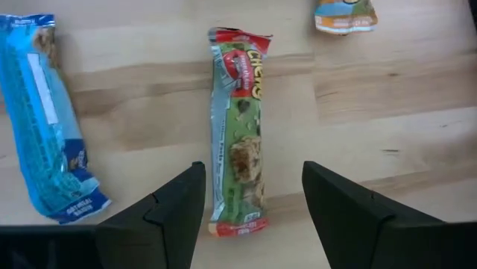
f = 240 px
Prompt: Sweeping a vertical line from the image's left edge toward its right, would it reach the shiny green-and-red wrapped granola bar located at (x=240, y=164) before the bright blue wrapped bar located at (x=46, y=119)?
Options: no | yes
Response: no

Prompt: If the bright blue wrapped bar located at (x=46, y=119) and the shiny green-and-red wrapped granola bar located at (x=240, y=164) are sorted by x with reverse=True, which ends up last, the shiny green-and-red wrapped granola bar located at (x=240, y=164) or the bright blue wrapped bar located at (x=46, y=119)?
Options: the bright blue wrapped bar | the shiny green-and-red wrapped granola bar
Response: the bright blue wrapped bar

